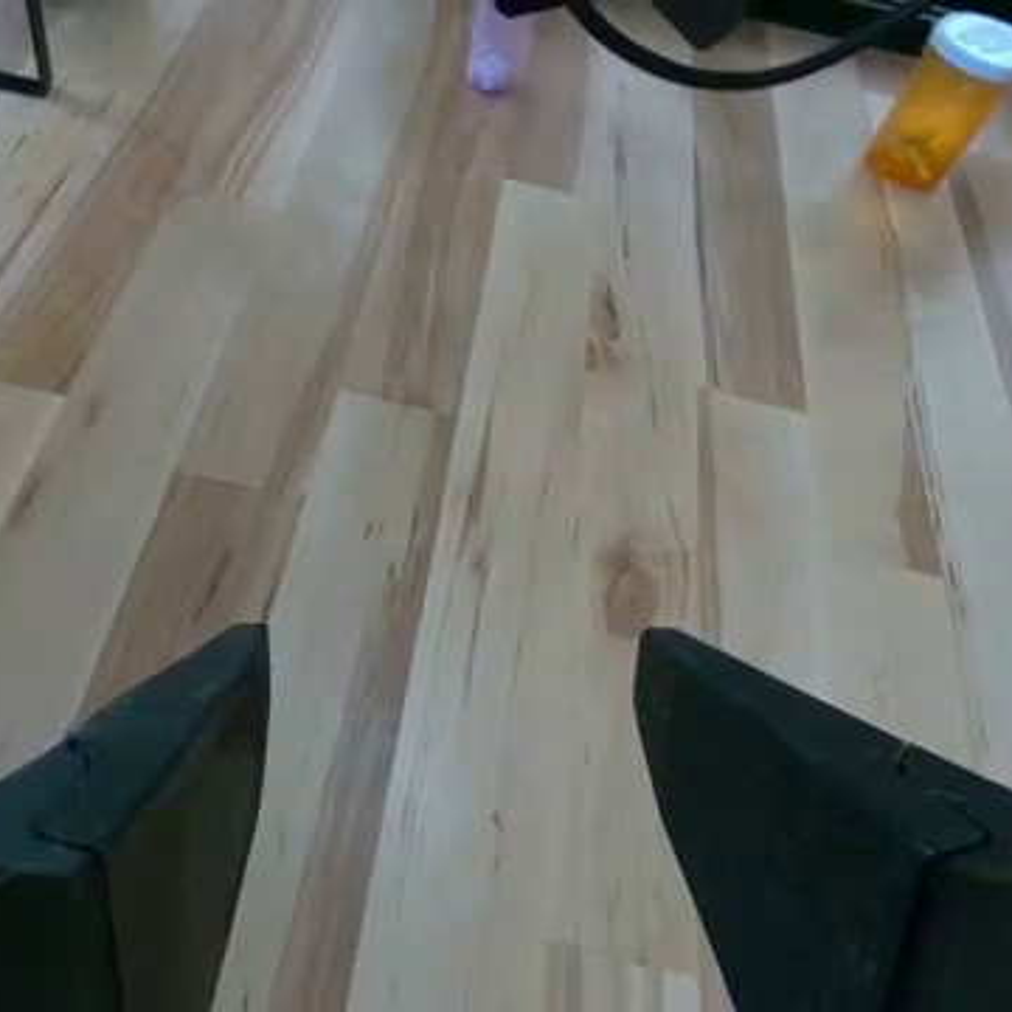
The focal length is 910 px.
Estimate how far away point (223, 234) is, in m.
0.369
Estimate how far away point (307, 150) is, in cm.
40.6
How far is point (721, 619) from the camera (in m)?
0.299
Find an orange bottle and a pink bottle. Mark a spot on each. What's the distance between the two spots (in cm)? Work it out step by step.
Orange bottle: at (979, 57), depth ~ 40.1 cm
Pink bottle: at (498, 60), depth ~ 43.6 cm
Gap in the image plane ~ 21.1 cm
Depth gap = 43.6 - 40.1 = 3.5 cm
Straight-line distance = sqrt(gap in the image plane**2 + depth gap**2) = sqrt(21.1**2 + 3.5**2) = 21.4 cm
